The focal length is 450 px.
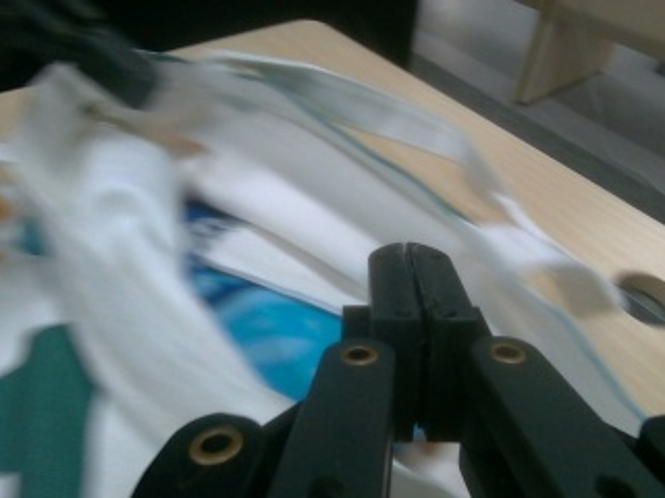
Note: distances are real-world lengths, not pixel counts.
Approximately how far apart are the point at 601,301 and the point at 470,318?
281mm

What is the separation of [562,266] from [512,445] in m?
0.297

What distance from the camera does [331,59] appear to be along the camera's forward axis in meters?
0.539

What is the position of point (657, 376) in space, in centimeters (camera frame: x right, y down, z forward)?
(20.8, 8.2, 27.2)

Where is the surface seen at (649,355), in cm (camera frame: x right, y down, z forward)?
(20.9, 7.1, 28.2)

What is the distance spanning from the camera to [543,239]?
33.9 centimetres

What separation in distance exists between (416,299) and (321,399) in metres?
0.031

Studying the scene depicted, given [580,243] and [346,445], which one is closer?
[346,445]

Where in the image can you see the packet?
(267, 328)

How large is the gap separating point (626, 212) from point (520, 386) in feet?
1.262

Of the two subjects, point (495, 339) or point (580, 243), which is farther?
point (580, 243)

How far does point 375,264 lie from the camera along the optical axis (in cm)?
10.3

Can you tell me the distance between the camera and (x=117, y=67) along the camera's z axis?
239mm

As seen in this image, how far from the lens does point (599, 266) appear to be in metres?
0.331

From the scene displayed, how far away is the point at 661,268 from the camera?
0.329 meters

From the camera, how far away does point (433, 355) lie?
3.02 inches

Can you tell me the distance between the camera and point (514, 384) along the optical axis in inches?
2.41
